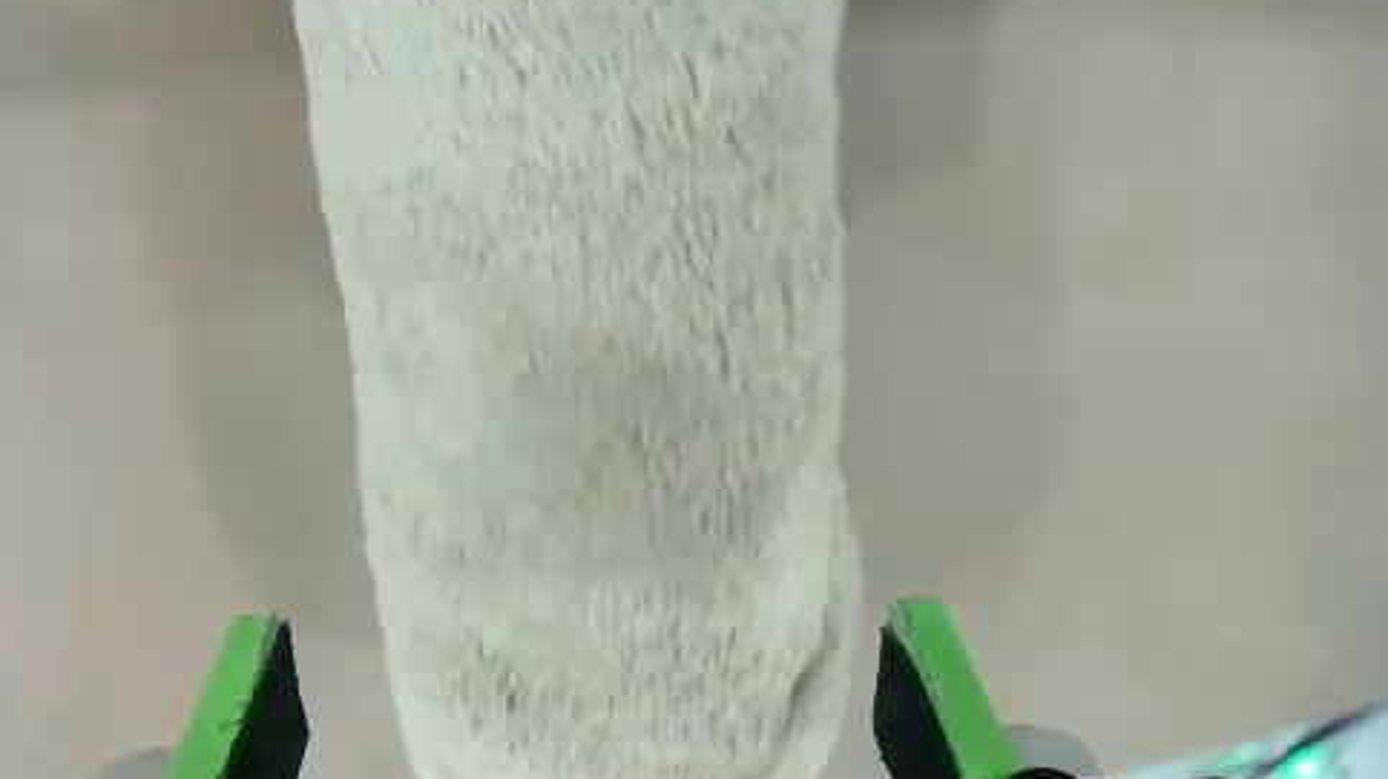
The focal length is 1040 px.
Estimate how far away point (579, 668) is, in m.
0.164
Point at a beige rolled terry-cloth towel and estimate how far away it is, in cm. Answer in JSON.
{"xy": [581, 475], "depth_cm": 15.2}
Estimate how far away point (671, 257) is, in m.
0.143
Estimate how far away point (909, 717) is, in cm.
11.8
